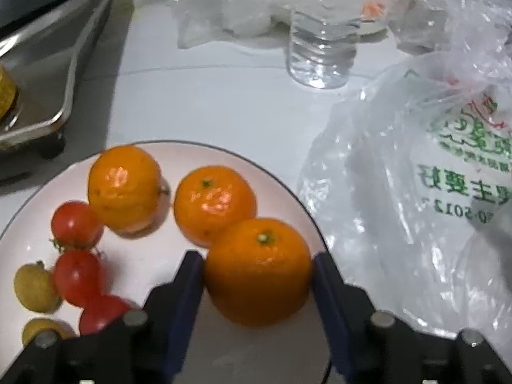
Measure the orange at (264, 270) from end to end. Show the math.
True span ≈ 4.0 cm
Opposite edges: (206, 285), (311, 259)
Span in the image = √((311 − 206)² + (285 − 259)²) = 108 px
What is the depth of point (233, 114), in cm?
24.4
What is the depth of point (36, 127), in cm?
14.3
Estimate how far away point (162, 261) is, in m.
0.152
